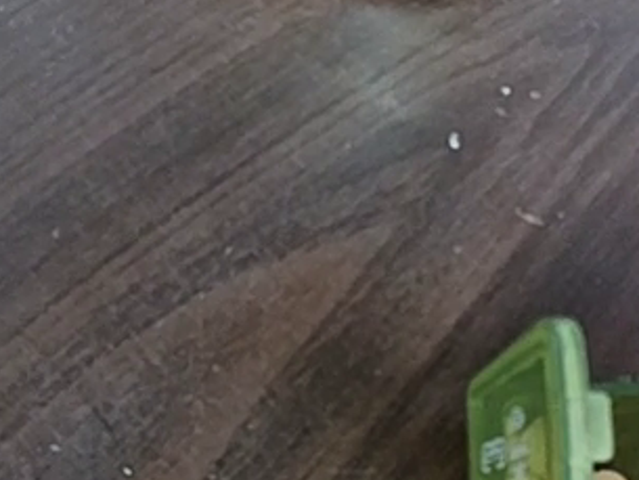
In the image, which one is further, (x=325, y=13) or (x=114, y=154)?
(x=325, y=13)

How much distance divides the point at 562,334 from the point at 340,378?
6.4 centimetres

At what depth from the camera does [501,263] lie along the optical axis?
14.9cm

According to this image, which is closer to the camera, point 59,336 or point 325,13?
point 59,336

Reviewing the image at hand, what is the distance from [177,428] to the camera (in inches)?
5.05

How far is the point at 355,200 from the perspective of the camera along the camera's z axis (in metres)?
0.151

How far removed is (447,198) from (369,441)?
0.184 ft

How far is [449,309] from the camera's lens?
143 millimetres

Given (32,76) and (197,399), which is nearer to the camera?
(197,399)

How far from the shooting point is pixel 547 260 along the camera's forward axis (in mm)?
150

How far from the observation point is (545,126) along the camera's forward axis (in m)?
0.165

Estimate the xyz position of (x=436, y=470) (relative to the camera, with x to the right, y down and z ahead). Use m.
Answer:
(0.022, 0.044, 0.130)

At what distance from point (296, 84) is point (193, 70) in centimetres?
2.4

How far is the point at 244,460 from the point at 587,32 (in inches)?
5.62

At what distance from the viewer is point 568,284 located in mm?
149

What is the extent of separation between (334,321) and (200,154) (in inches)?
1.84

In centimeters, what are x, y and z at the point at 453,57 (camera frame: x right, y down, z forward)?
(3.2, -4.6, 17.0)

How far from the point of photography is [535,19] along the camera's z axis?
0.179m

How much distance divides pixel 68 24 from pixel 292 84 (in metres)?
0.058

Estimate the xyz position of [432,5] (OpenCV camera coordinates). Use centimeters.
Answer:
(2.8, -6.2, 17.6)

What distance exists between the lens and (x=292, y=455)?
0.128m
